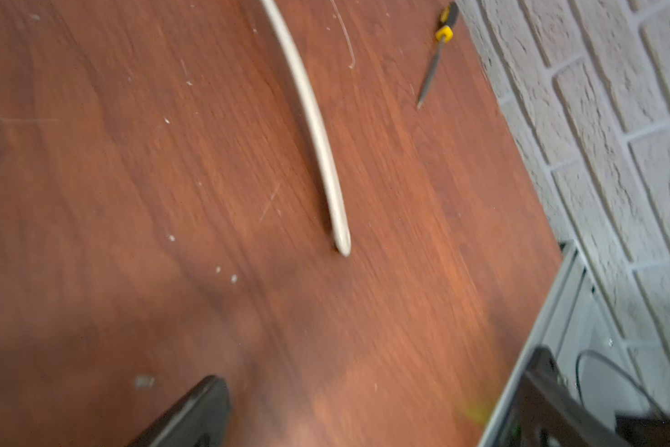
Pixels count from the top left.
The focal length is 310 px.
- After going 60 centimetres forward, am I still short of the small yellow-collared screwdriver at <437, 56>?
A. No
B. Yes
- A
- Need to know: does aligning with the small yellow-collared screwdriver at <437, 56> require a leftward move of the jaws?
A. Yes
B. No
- B
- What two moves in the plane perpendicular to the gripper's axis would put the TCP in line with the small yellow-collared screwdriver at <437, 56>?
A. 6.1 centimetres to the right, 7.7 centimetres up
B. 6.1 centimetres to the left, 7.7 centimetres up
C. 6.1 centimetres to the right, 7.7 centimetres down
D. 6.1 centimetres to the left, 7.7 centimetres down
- A
